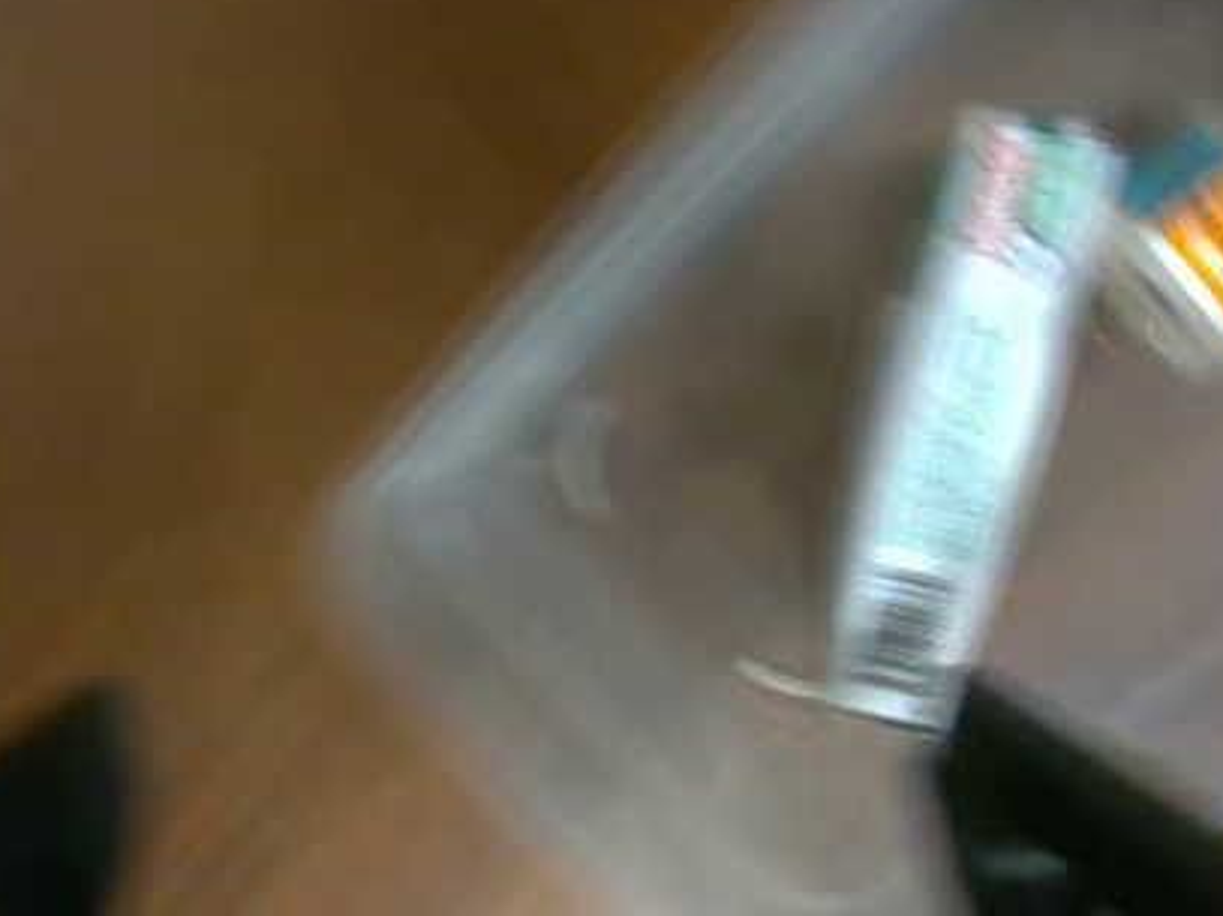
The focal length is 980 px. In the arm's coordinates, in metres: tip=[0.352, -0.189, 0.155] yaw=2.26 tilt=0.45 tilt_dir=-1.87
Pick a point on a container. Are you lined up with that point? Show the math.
Container: at (581, 521)
Going straight down, the gripper lands at: (701, 456)
Error right in the image ≈ -0.032 m
Error up in the image ≈ -0.019 m
Image right, in the arm's axes = (cos(yaw), sin(yaw)) = (cos(2.26), sin(2.26)) = (-0.636, 0.772)
Image up, in the arm's axes = (-sin(yaw), cos(yaw)) = (-0.772, -0.636)
Move = error right × image right + error up × image up = -0.032 × (-0.636, 0.772) + (-0.019) × (-0.772, -0.636) = (0.035, -0.013) m
Target = tip + move = (0.352, -0.189) + (0.035, -0.013) = (0.387, -0.202) m
Length of the move = √(0.035² + (-0.013)²) = 0.037 m
Lined up (within 0.02 m)? 0.037 ≥ 0.02, so no
